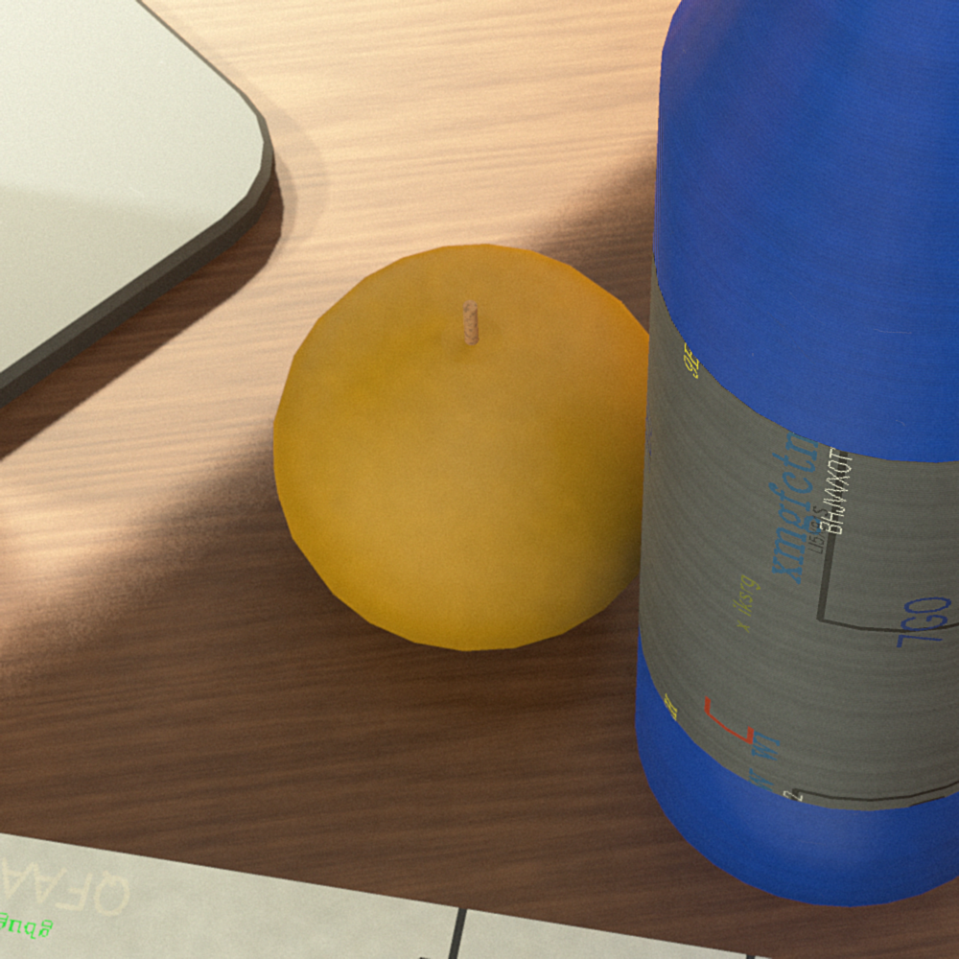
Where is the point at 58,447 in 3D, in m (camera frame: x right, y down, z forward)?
(-0.085, -0.007, 0.592)

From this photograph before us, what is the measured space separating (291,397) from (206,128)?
0.110 meters

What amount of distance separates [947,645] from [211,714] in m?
0.164

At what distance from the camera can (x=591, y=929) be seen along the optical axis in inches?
20.97

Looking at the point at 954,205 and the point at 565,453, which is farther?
the point at 565,453

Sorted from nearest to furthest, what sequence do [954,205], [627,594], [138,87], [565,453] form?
[954,205] < [565,453] < [627,594] < [138,87]

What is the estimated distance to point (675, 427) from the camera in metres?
0.440

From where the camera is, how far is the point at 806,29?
0.365 m

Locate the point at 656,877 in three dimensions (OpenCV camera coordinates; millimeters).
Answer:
(32, 73, 538)

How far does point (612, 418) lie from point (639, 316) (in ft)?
0.295

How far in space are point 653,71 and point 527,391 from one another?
150mm

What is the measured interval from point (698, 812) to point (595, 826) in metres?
0.024

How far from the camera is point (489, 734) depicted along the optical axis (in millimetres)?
555

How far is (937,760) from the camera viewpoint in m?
0.487

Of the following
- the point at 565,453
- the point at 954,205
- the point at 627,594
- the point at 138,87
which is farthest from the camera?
the point at 138,87

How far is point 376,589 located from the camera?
526mm

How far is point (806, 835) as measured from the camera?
1.679 ft

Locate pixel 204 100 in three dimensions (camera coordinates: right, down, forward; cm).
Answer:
(-5.9, -8.1, 62.7)

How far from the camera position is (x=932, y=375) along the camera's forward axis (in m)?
0.389

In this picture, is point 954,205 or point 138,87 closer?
point 954,205

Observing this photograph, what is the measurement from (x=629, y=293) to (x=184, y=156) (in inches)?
3.88

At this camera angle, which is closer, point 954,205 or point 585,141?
point 954,205

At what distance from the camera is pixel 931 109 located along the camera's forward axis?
0.361m
